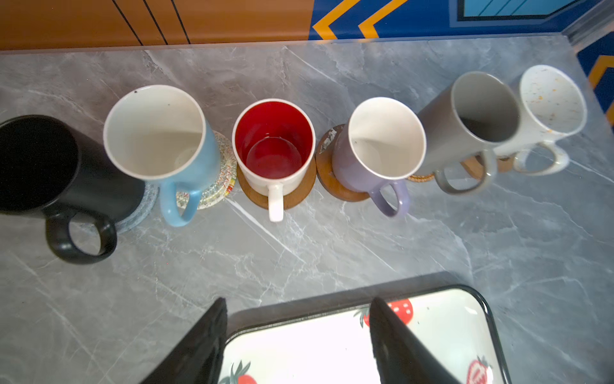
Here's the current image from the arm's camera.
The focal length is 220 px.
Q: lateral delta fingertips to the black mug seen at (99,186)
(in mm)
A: 187 to the left
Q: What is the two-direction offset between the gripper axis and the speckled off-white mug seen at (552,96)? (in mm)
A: 343 to the right; 61 up
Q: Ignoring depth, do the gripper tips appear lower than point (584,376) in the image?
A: no
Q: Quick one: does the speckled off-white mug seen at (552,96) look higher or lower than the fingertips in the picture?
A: higher
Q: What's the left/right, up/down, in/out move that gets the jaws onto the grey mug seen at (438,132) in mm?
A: 157 to the right; 32 up; 175 forward
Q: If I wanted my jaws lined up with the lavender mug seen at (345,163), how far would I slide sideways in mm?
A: 56 to the right
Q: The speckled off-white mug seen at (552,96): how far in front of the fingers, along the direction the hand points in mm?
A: 244
